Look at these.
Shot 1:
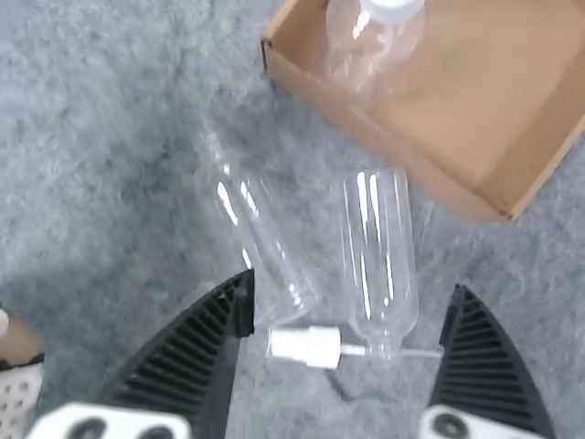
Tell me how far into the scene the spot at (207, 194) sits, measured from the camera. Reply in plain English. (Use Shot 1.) The depth of the spot at (207, 194) is 24.4 cm.
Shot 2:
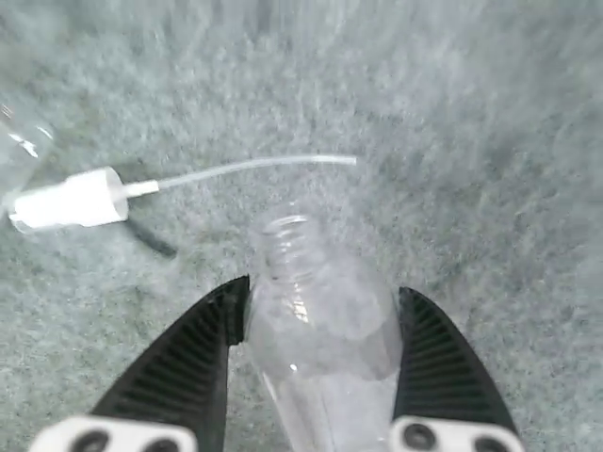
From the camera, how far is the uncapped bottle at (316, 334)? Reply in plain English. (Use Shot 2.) The camera is separated from the uncapped bottle at (316, 334) by 12.6 cm.
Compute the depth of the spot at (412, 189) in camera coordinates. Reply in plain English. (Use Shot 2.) The distance from the camera to the spot at (412, 189) is 20.3 cm.
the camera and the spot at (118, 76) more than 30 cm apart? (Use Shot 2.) No
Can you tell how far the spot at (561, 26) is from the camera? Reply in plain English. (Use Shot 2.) The spot at (561, 26) has a depth from the camera of 19.1 cm.
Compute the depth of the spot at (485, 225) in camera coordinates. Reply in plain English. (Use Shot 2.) The distance between the lens and the spot at (485, 225) is 20.9 cm.
